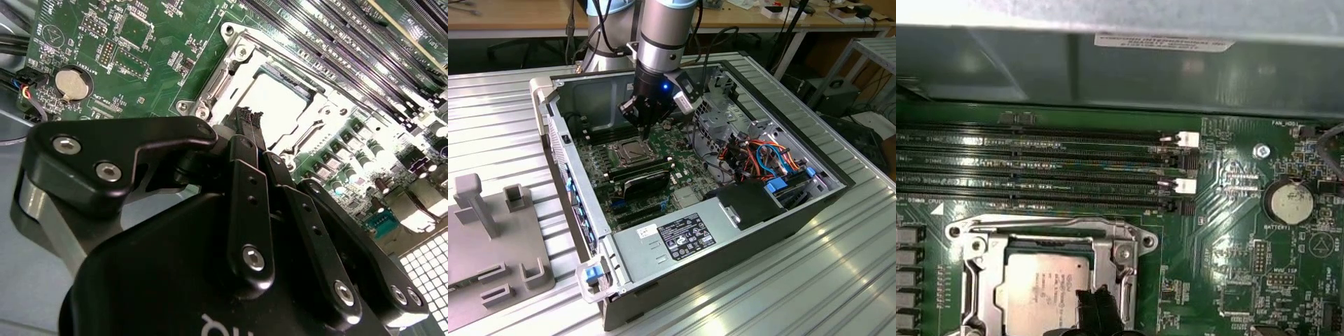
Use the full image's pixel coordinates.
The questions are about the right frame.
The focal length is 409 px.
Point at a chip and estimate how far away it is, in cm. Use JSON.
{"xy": [1044, 296], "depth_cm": 19.1}
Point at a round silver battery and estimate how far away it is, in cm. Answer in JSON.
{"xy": [1288, 202], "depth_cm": 19.0}
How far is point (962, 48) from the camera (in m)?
0.114
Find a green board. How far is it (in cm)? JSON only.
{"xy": [1239, 252], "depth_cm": 19.7}
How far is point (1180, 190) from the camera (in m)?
0.180
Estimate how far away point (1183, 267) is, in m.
0.198
